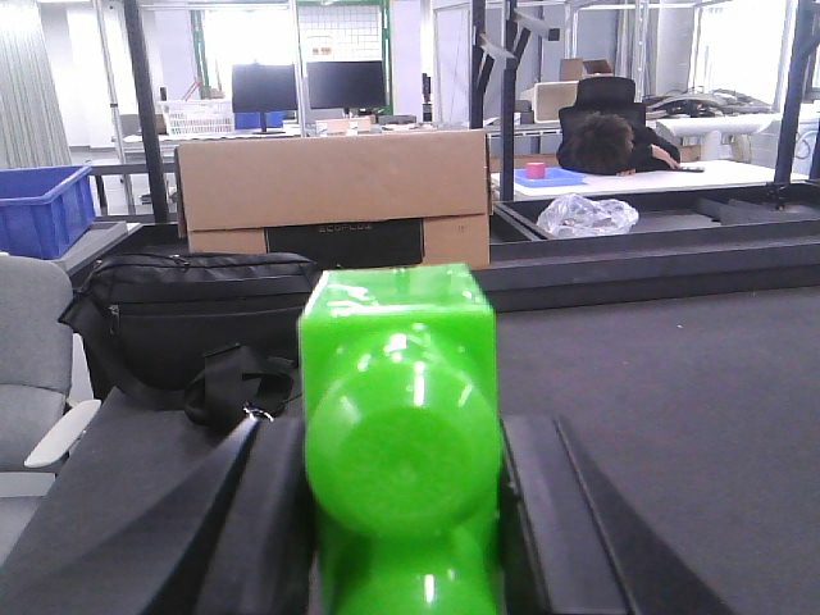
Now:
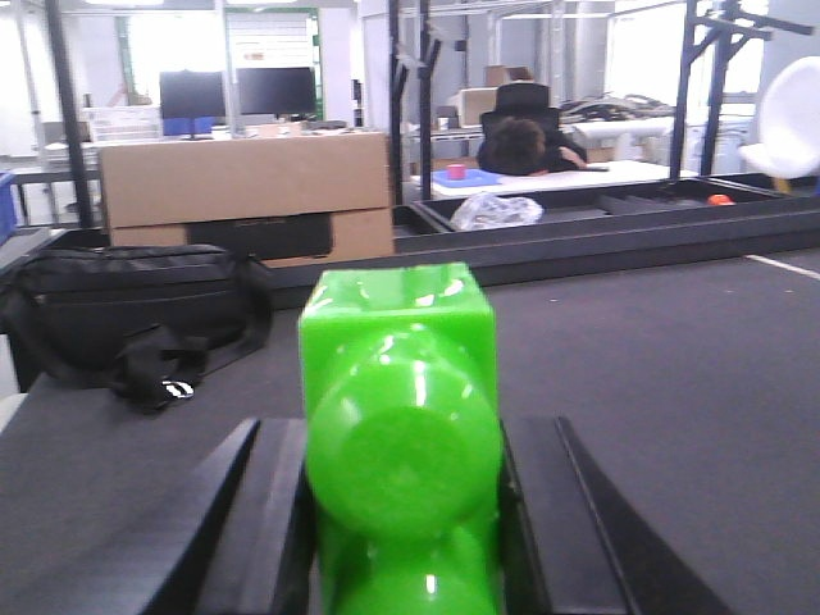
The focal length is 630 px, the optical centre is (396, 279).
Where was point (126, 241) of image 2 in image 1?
[204, 246]
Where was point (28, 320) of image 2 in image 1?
[101, 333]
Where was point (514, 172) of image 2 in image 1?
[600, 171]
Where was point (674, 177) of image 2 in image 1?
[783, 180]
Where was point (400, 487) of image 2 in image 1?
moved
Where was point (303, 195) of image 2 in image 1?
[392, 199]
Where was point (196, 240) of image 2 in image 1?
[278, 247]
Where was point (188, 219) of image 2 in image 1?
[270, 223]
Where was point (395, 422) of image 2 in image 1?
moved
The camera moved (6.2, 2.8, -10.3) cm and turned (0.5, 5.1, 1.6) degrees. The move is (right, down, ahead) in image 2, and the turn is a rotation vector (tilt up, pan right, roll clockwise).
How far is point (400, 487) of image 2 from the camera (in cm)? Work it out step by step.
Match in image 1: it moved, so can't triangulate
Depth by eye ≈ 8.7 cm
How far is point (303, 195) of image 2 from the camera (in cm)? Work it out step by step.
Match in image 1: (392, 199)
Lens distortion: small
Without the rotation = (392, 199) rotated by (-0.5, -5.1, -1.6) degrees = (334, 205)
Parallax in x = 334 − 303 = 31 px
Pixels from centre = 334 − 396 = -62 px
Depth = (focal length × move right − pixels from centre × move ahead) / parallax = (630 × 6.2 − (-62) × (-10.3)) / 31 = (3906 − 638.6) / 31 = 3267.4 / 31 = 105.4 cm
